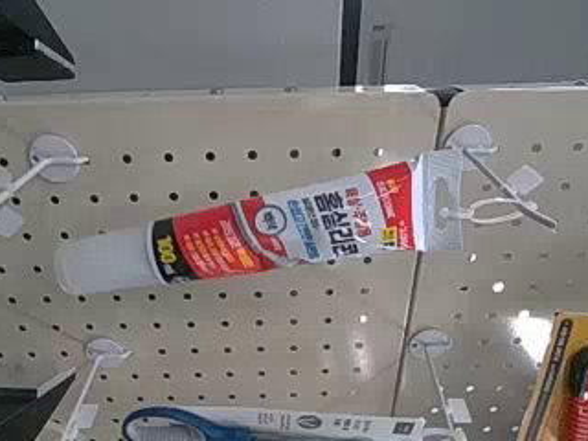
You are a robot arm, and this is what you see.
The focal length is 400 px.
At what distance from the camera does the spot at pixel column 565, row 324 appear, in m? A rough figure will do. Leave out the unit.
0.27

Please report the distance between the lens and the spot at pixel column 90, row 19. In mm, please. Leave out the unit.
259

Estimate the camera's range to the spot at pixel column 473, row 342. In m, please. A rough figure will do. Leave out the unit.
0.36

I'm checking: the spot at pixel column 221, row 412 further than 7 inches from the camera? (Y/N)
Y.

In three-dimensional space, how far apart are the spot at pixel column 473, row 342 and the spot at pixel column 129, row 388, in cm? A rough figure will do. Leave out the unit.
31

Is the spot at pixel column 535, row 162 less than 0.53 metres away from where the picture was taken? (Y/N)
Y.

